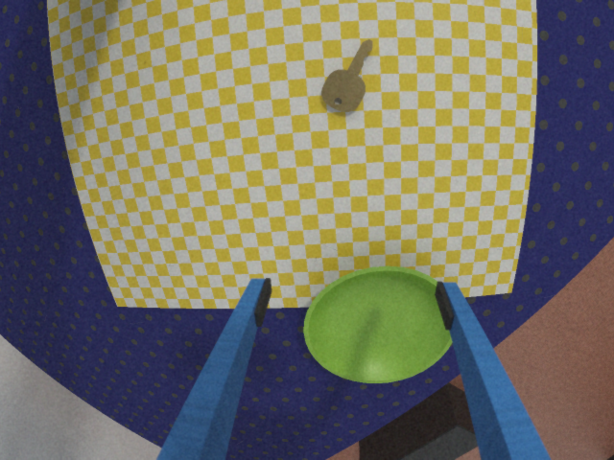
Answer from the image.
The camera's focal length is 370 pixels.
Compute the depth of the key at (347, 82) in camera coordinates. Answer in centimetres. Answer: 17.6
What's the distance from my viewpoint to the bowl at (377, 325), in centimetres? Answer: 23.8
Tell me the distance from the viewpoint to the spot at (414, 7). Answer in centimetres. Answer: 15.8
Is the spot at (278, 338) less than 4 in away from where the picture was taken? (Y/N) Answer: N
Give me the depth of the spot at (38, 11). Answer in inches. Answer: 6.7
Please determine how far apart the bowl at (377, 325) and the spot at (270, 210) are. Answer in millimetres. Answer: 104
